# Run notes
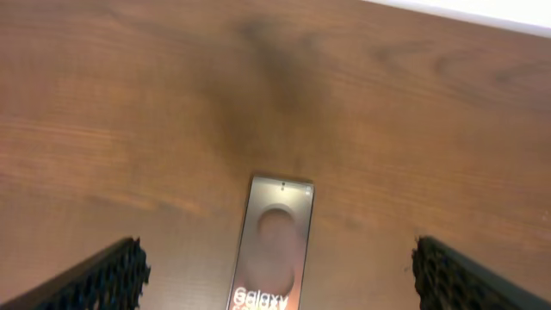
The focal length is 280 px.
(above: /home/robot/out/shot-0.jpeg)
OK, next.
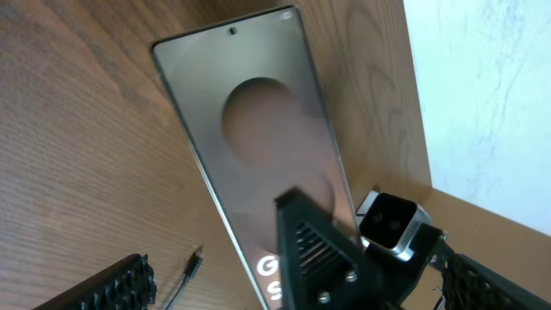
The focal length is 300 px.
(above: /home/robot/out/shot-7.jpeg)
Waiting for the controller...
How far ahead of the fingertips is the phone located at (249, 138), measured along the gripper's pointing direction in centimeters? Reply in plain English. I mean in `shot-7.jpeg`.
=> Along where the gripper points, the separation between its tips and the phone located at (249, 138) is 7.2 centimeters.
